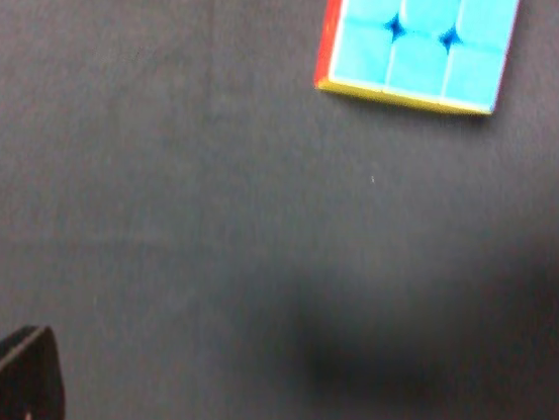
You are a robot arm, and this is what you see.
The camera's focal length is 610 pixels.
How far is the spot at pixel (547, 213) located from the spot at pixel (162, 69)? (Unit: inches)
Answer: 7.1 inches
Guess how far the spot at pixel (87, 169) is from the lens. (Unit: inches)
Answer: 10.4 inches
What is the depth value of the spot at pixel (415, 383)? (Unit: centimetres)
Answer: 28.3 centimetres
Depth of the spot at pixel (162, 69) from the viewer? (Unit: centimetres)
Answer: 25.9 centimetres
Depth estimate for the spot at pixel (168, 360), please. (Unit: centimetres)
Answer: 27.6 centimetres
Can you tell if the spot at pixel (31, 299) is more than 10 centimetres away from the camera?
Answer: Yes
